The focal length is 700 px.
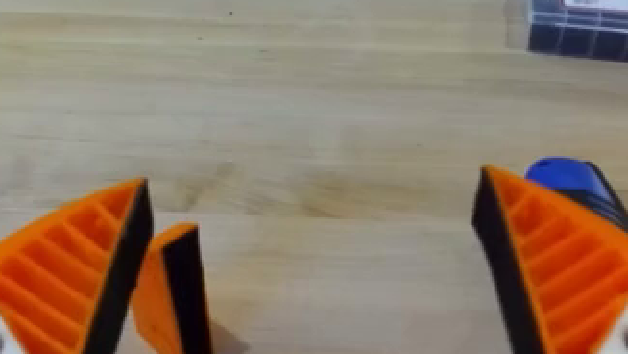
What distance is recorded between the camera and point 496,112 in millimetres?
482

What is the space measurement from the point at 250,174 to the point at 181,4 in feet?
0.754

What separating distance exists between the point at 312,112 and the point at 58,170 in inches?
6.65

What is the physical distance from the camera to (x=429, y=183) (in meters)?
0.428

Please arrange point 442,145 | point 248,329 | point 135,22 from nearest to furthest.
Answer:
point 248,329, point 442,145, point 135,22

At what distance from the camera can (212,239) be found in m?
0.392

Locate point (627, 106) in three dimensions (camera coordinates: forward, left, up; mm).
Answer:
(487, -216, 49)

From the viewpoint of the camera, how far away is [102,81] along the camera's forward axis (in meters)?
0.508

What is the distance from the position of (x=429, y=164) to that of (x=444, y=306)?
11.0 centimetres

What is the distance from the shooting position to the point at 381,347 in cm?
34.0

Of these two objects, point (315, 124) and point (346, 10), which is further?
point (346, 10)

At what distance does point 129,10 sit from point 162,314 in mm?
362

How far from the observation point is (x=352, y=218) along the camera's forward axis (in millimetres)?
405

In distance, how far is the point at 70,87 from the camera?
501mm

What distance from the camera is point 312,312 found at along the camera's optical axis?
0.355 metres

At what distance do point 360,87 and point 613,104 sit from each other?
0.576 feet

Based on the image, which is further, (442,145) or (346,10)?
(346,10)

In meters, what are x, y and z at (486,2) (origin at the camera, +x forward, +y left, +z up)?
(0.599, -0.148, 0.149)

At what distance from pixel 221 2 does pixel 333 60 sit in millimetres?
131

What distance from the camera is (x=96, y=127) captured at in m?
0.466

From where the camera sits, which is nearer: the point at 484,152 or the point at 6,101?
the point at 484,152

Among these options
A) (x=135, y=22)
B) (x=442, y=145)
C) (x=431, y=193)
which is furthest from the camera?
(x=135, y=22)

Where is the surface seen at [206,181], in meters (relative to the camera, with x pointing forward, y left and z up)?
(0.428, 0.066, -0.003)
